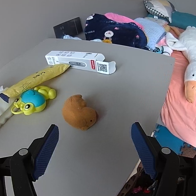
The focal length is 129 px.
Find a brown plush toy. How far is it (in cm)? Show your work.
Pixel: (79, 112)
Edge pixels: (66, 100), (90, 126)
Size in pixels = √((90 - 66)² + (126 - 100)²) = 35 px
Actual size ≈ 4.4 cm
Distance = focal length × actual size / size in pixels = 129 × 4.4 / 35 = 16.2 cm
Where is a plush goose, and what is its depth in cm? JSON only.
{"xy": [193, 50], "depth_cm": 62.3}
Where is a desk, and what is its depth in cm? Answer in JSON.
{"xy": [137, 82], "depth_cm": 21.1}
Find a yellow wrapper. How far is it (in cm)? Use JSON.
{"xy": [40, 77], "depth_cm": 20.8}
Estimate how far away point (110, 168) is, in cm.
12.0
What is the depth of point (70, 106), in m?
0.15
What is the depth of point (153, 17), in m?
1.39
